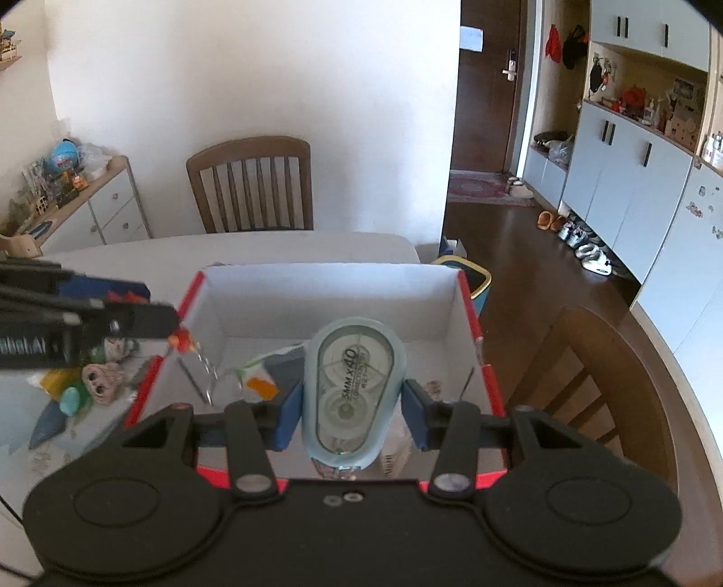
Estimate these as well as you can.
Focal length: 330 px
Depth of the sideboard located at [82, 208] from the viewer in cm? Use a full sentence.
The sideboard located at [82, 208] appears at a camera distance of 76.9 centimetres.
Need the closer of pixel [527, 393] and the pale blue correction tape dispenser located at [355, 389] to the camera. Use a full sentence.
Of pixel [527, 393] and the pale blue correction tape dispenser located at [355, 389], the shallower in depth is the pale blue correction tape dispenser located at [355, 389].
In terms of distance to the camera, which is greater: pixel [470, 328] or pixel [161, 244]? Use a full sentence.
Out of pixel [470, 328] and pixel [161, 244], the one further from the camera is pixel [161, 244].
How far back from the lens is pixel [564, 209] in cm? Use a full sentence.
Pixel [564, 209] appears at a camera distance of 197.0 centimetres.
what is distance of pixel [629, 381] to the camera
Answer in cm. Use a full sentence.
Relative to the camera, pixel [629, 381] sits at a depth of 30.5 centimetres.
